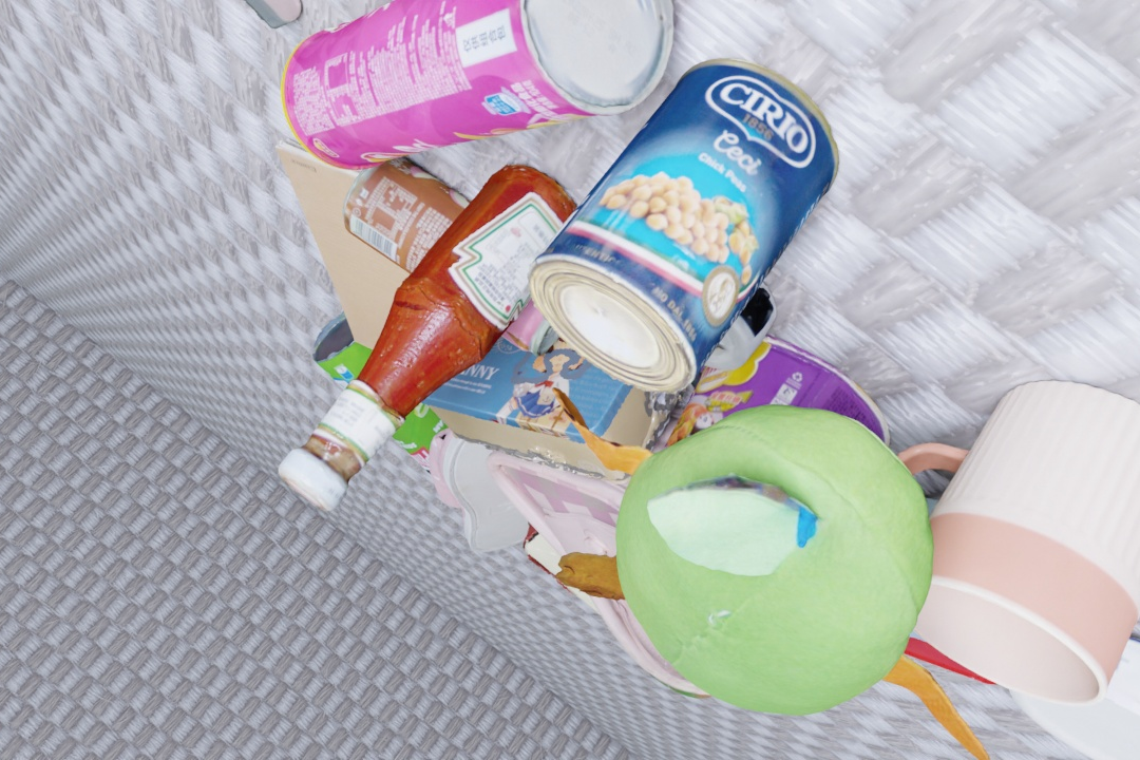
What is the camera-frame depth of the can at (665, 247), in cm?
37.4
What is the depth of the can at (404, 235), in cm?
58.5
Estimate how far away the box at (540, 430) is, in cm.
63.5
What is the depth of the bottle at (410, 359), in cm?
50.0
